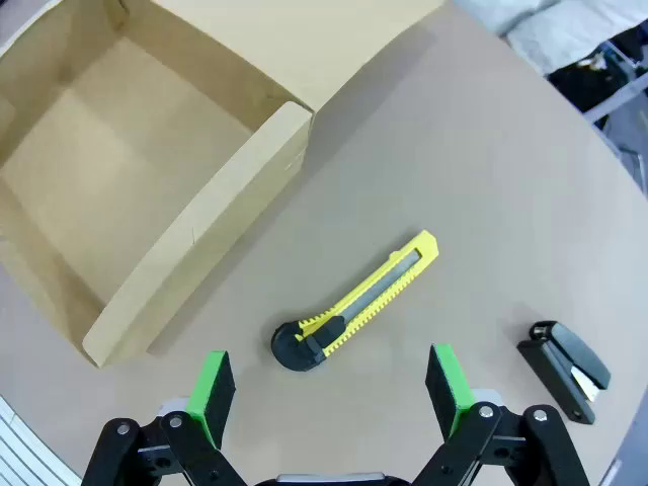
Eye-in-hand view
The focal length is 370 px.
Query: Work out how far point [356, 413] is from the small black stapler-like bar seen at [564, 371]. (in centimetres)
Result: 18.3cm.
Query: Is point [468, 16] nearer to the point the photo was taken from than the small black stapler-like bar seen at [564, 371]?
Result: No.
Query: Is the distance from the camera to point [258, 348] greater than the distance to point [533, 321]?
Result: No.
